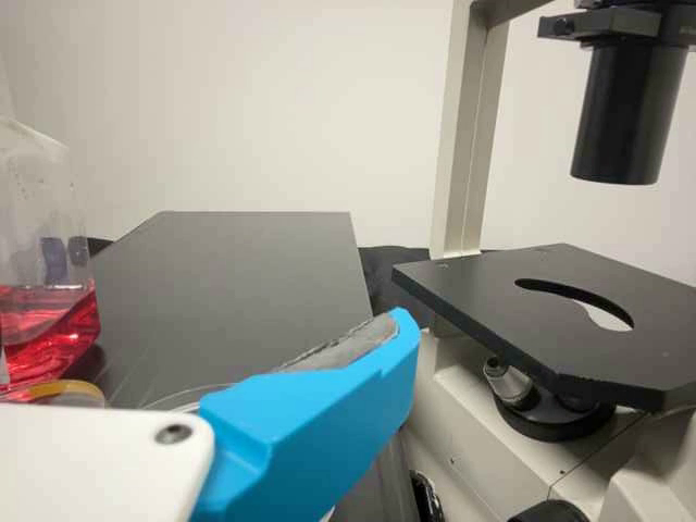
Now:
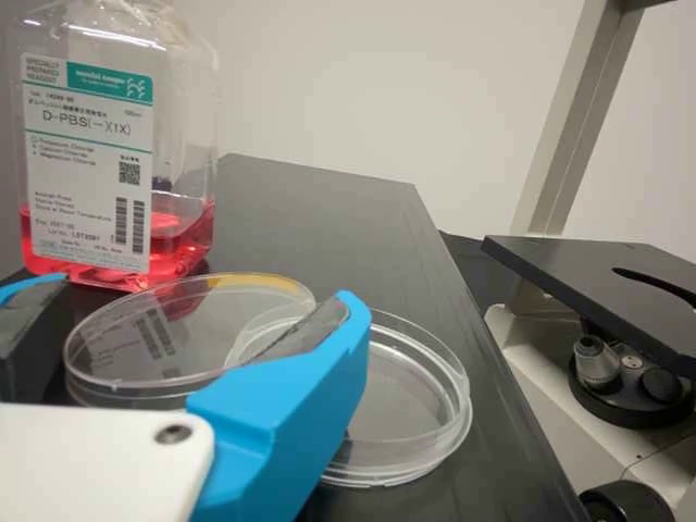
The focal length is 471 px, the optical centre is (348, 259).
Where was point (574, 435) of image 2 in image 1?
[503, 456]
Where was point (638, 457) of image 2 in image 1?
[562, 472]
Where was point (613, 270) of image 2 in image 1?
[516, 282]
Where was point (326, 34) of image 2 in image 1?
[254, 74]
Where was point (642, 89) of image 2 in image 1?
[568, 80]
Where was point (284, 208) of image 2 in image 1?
[202, 265]
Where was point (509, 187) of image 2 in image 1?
hidden
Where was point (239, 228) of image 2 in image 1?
[147, 298]
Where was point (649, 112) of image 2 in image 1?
[580, 101]
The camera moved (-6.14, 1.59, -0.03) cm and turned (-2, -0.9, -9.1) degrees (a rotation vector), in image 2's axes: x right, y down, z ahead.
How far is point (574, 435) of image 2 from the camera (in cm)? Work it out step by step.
In image 1: (503, 456)
Lens distortion: small
Corrected for the turn = (503, 456) rotated by (2, 0.9, 9.1) degrees = (477, 460)
Parallax in x = 477 - 574 = -97 px
Pixels from centre = 477 - 348 = 129 px
Depth = (focal length * move right - pixels from centre * move ahead) / parallax = (471 * (-6.14) - 129 * (-0.03)) / (-97) = (-2891.94 - (-3.87)) / (-97) = -2888.07 / (-97) = 29.8 cm
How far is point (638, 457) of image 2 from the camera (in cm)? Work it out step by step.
In image 1: (562, 472)
Lens distortion: small
Corrected for the turn = (562, 472) rotated by (2, 0.9, 9.1) degrees = (533, 485)
Parallax in x = 533 - 638 = -105 px
Pixels from centre = 533 - 348 = 185 px
Depth = (focal length * move right - pixels from centre * move ahead) / parallax = (471 * (-6.14) - 185 * (-0.03)) / (-105) = (-2891.94 - (-5.55)) / (-105) = -2886.39 / (-105) = 27.5 cm
